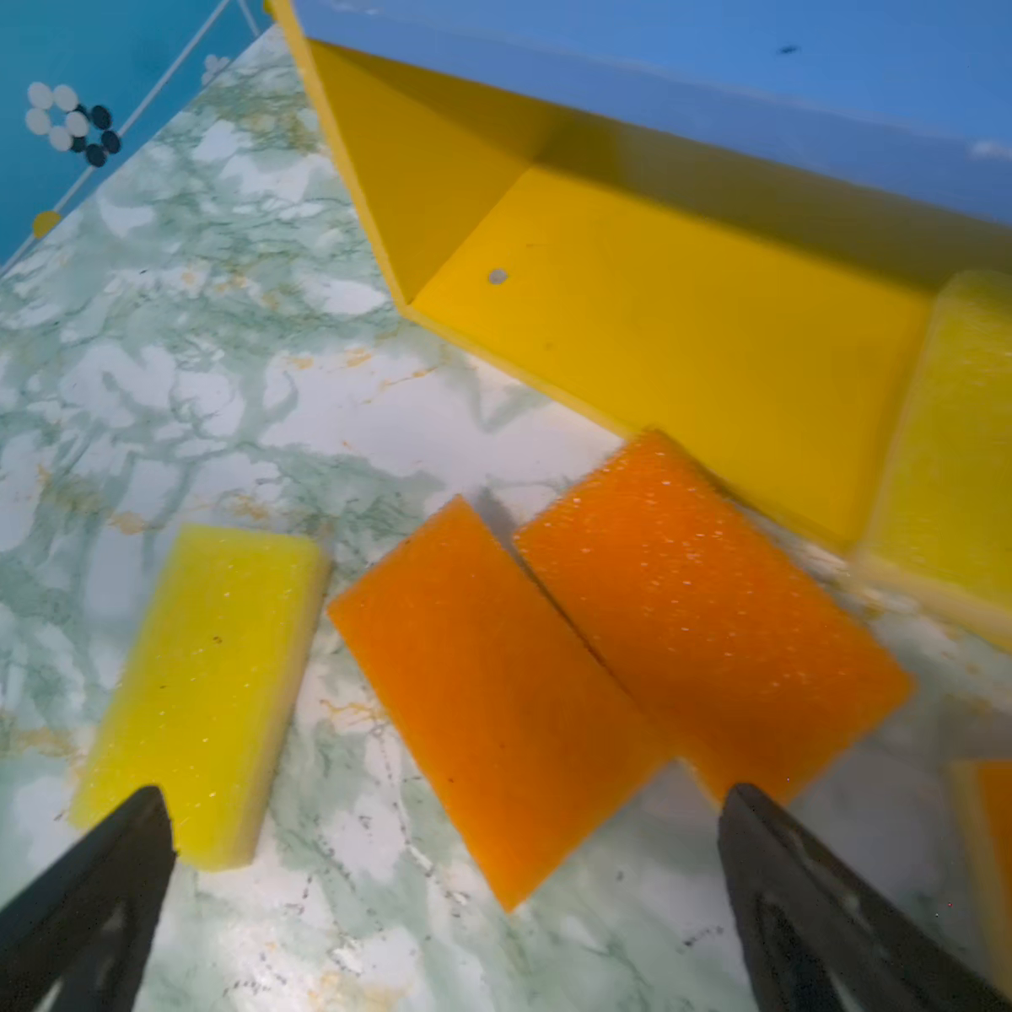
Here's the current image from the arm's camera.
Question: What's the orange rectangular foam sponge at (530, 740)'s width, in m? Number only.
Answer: 0.069

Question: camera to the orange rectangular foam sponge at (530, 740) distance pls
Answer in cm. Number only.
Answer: 18.7

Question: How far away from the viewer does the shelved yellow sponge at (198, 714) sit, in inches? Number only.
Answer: 8.6

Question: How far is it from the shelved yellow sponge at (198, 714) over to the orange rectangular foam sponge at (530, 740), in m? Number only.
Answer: 0.126

